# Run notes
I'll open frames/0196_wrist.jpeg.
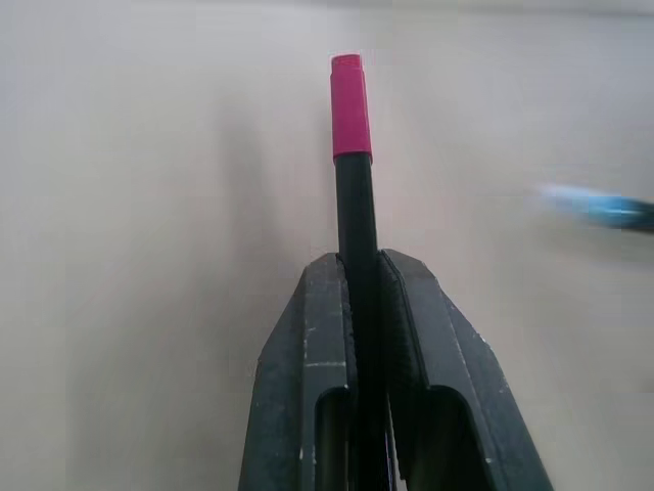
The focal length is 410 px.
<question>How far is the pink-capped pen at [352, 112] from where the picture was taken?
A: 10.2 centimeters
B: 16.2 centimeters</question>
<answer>A</answer>
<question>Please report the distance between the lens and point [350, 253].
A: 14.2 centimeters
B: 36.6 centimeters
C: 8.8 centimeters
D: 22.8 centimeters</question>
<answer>C</answer>
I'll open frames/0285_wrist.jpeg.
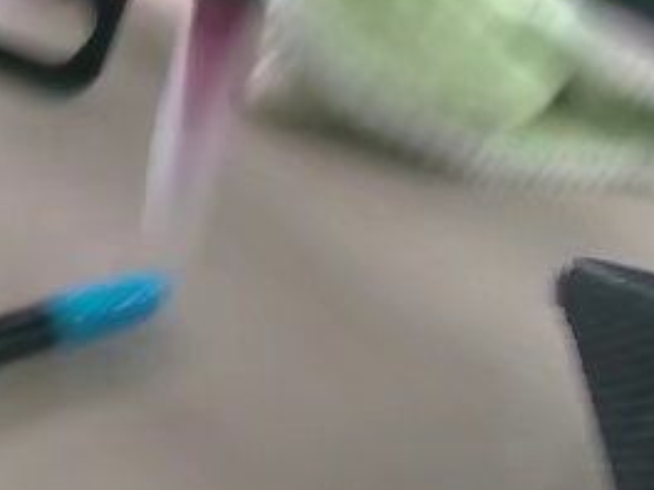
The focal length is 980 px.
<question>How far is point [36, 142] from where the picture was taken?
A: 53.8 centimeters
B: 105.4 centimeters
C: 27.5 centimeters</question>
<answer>C</answer>
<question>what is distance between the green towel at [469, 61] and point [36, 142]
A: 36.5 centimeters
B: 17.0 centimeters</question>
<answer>B</answer>
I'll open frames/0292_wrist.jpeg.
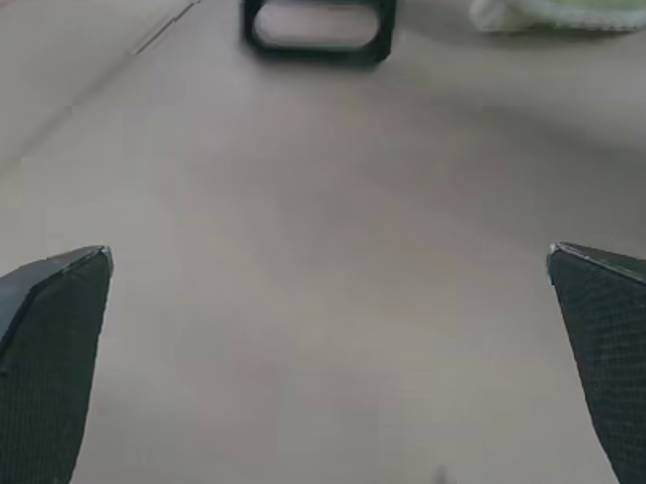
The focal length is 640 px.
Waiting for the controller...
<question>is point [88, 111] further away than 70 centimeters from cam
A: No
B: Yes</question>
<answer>A</answer>
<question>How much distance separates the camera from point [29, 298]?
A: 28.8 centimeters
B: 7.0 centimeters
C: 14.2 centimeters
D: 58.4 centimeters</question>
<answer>B</answer>
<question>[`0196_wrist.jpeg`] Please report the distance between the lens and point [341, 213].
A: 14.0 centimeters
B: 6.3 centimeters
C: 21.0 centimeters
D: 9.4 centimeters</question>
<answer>D</answer>
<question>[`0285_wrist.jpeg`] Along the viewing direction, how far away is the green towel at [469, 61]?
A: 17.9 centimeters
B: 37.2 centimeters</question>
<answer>B</answer>
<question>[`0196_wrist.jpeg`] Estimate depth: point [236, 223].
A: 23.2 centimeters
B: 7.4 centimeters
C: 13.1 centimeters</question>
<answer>C</answer>
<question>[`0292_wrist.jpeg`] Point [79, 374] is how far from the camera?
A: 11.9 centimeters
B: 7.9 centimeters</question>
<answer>B</answer>
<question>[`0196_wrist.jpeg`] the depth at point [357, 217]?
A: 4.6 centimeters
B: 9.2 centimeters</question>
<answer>B</answer>
